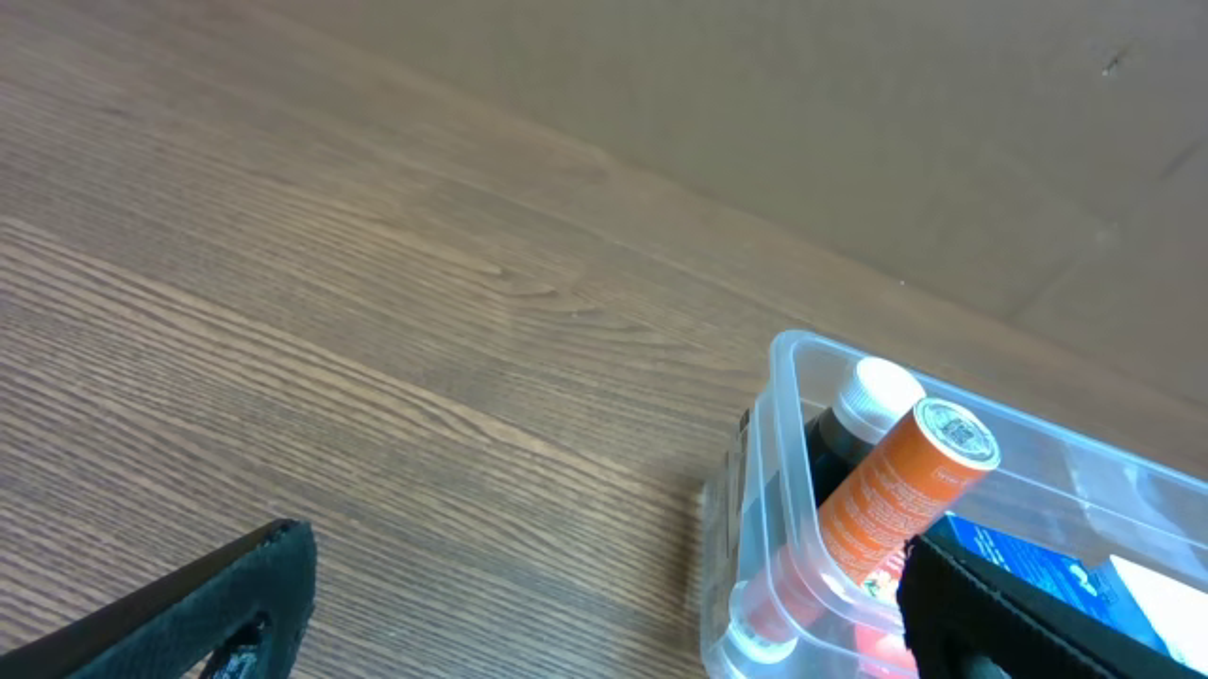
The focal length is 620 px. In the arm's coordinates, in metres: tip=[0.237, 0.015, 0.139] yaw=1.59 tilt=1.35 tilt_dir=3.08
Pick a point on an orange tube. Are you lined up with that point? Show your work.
Orange tube: pixel (897, 485)
Spot straight below the gripper: below the picture
Gap right in the picture ≈ 0.103 m
Gap up in the picture ≈ 0.062 m
Picture right, in the arm's axes = (cos(yaw), sin(yaw)) = (cos(1.59), sin(1.59)) = (-0.019, 1.000)
Picture up, in the arm's axes = (-sin(yaw), cos(yaw)) = (-1.000, -0.019)
Move = gap right · picture right + gap up · picture up = 0.103 · (-0.019, 1.000) + 0.062 · (-1.000, -0.019) = (-0.064, 0.102) m
Target = tip + move = (0.237, 0.015) + (-0.064, 0.102) = (0.173, 0.117) m
Distance to move = √((-0.064)² + 0.102²) = 0.120 m
Lined up (within 0.02 m)? 0.120 ≥ 0.02, so no
